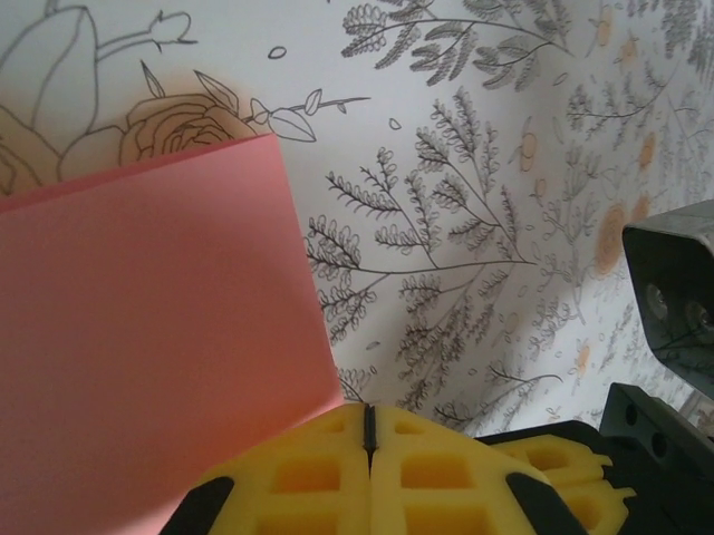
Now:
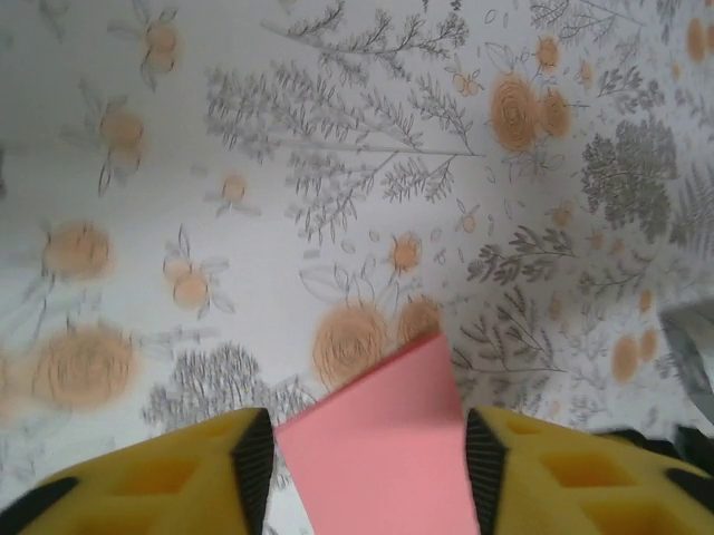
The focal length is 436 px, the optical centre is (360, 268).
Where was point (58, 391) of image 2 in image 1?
out of view
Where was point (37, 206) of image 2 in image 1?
out of view
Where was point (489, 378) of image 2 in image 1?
[398, 285]
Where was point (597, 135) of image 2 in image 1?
out of view
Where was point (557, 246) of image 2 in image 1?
[542, 22]
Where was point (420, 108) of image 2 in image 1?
out of view
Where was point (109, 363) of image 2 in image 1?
out of view
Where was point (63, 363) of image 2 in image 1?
out of view
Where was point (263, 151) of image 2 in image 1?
out of view
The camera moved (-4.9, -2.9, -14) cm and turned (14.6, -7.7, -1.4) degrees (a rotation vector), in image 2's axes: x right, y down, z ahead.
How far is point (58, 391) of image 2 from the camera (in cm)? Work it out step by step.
Same point in image 1: out of view, so can't triangulate
Depth by eye: about 14.2 cm
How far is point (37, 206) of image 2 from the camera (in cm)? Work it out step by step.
Same point in image 1: out of view, so can't triangulate
Depth by eye: about 13.8 cm
